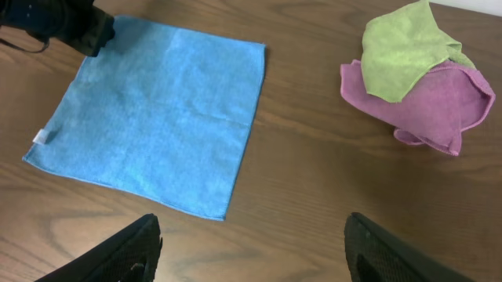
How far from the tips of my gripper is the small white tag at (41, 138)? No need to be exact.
41 cm
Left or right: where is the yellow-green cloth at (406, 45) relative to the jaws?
Right
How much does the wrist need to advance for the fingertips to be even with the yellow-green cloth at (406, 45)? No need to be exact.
36 cm
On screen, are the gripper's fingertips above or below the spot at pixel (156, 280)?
Above
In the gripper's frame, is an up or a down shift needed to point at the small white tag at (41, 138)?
Down
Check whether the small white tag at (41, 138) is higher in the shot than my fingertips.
Yes
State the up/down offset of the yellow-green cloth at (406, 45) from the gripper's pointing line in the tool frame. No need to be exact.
4 cm up
